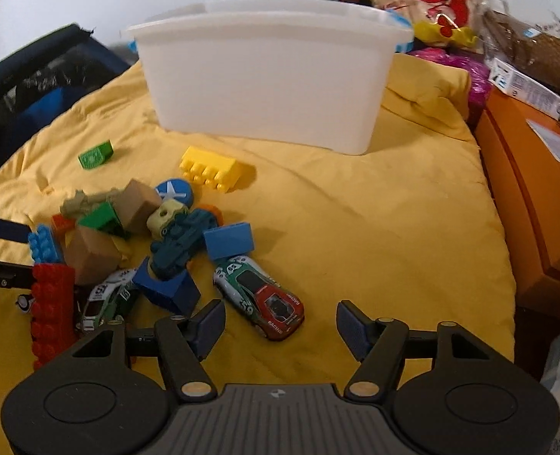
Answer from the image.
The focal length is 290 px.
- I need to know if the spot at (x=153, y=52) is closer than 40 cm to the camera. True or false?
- true
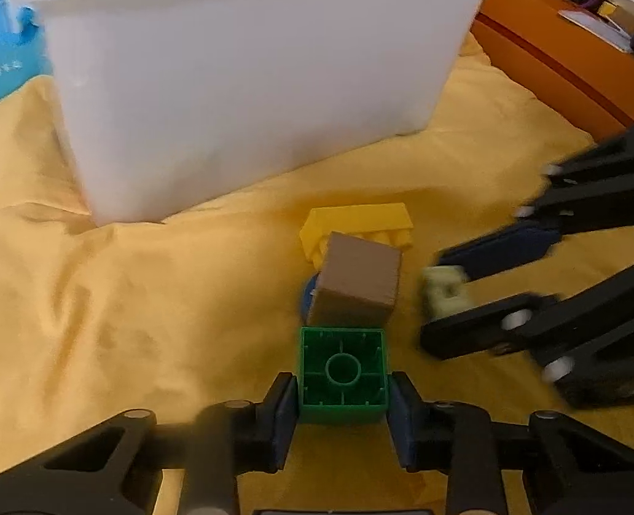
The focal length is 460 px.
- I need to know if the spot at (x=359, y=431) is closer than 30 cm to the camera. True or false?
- true
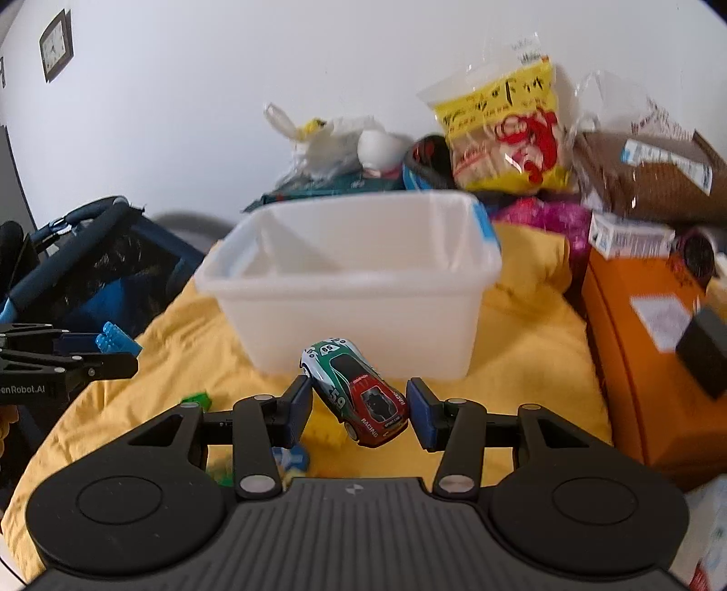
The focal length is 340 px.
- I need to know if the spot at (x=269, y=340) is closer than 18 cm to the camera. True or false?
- false
